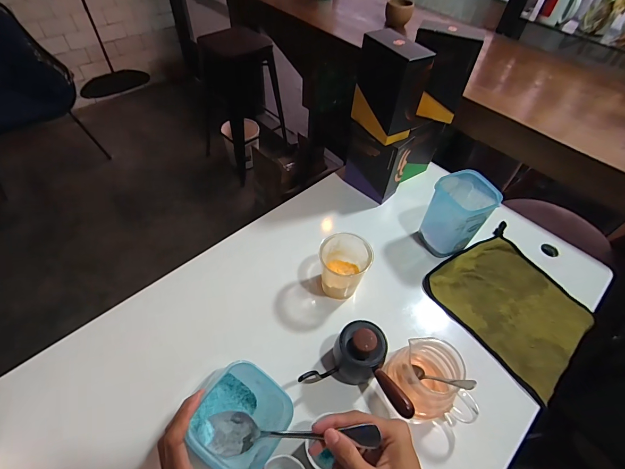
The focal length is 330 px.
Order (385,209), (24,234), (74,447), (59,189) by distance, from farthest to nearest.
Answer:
1. (59,189)
2. (24,234)
3. (385,209)
4. (74,447)

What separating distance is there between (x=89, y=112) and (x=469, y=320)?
7.857 feet

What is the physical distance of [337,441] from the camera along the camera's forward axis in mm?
306

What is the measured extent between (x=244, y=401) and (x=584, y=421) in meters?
0.917

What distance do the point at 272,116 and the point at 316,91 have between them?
60.2 centimetres

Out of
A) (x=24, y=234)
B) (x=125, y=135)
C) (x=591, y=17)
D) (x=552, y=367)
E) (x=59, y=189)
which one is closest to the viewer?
(x=552, y=367)

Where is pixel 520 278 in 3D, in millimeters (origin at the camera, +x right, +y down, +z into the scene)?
(398, 85, 631)

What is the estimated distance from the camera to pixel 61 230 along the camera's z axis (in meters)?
1.704

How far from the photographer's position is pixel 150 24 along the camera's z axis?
7.358 ft

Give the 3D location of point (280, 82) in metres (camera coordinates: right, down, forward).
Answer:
(-0.207, -0.983, 2.125)

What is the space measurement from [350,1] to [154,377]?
118.6 cm

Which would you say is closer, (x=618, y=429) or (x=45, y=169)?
(x=618, y=429)

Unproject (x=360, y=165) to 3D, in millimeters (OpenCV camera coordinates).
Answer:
(105, -150, 720)

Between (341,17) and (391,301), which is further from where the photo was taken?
(341,17)

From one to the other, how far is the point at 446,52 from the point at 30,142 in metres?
2.213

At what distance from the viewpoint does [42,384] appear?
0.483 meters

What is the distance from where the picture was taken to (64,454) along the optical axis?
43.6 centimetres

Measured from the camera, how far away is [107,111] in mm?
2037

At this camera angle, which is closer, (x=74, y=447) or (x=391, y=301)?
(x=74, y=447)

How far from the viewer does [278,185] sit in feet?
5.307

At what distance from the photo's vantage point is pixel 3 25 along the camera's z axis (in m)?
1.688

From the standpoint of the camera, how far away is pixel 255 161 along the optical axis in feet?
5.453

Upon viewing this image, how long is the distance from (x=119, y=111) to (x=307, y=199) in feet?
6.195
